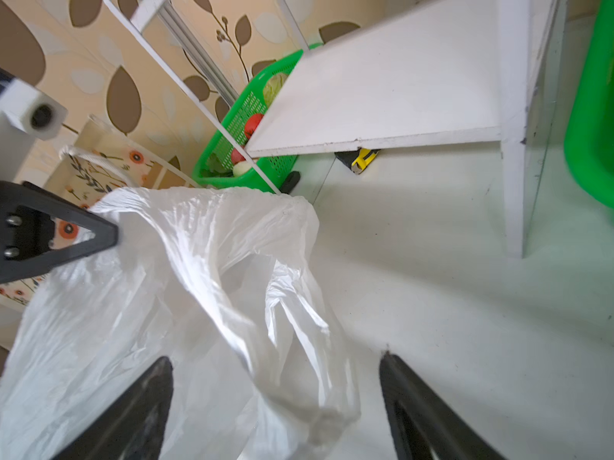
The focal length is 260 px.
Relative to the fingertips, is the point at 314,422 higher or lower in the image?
Lower.
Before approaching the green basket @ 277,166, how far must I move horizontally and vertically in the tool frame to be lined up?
Right 5 millimetres, down 48 millimetres.
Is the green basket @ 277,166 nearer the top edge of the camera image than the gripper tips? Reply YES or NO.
YES.
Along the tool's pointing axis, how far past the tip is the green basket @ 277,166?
About 439 millimetres.
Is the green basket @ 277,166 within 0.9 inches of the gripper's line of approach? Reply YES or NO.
NO.
